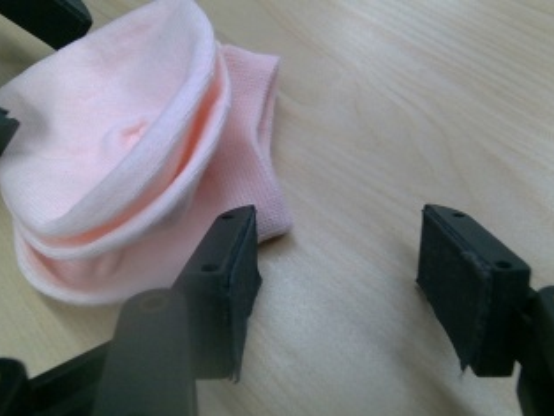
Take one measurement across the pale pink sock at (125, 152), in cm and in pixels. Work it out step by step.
True size ≈ 8.1 cm
Endpoints: (1, 183), (272, 117)
Size in pixels = √((272 − 1)² + (183 − 117)²) = 279 px
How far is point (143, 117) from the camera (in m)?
0.106
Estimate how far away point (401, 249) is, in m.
0.115
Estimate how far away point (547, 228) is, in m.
0.120
